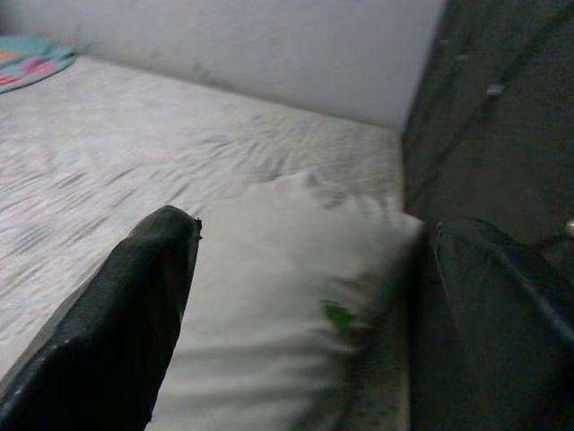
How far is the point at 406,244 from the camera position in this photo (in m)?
0.56

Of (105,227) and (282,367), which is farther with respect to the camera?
(105,227)

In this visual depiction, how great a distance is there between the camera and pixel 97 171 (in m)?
0.83

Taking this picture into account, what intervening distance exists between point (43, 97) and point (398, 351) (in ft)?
3.96

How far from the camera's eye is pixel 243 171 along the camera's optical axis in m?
0.93

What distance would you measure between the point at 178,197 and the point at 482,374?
768mm

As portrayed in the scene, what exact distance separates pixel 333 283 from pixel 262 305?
97mm

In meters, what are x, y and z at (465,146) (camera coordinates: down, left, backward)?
(-0.092, -0.255, -0.527)

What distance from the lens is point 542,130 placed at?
0.33m

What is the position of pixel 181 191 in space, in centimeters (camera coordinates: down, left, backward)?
(-4.3, 23.5, -81.3)

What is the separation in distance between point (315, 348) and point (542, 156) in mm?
271

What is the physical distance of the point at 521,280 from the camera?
0.221ft

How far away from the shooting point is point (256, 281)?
15.86 inches

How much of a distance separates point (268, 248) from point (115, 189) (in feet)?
1.60

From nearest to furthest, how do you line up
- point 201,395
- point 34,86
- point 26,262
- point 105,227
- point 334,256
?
point 201,395
point 334,256
point 26,262
point 105,227
point 34,86

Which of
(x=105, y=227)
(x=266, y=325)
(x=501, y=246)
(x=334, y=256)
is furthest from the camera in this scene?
(x=105, y=227)

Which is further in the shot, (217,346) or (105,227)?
(105,227)

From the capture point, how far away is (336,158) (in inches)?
41.55

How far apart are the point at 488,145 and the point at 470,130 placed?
0.09 m

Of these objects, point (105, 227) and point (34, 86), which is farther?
point (34, 86)

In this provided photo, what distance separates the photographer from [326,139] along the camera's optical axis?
3.778 ft

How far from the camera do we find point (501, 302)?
72 millimetres

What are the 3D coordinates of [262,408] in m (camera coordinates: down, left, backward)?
(0.164, 0.021, -0.307)
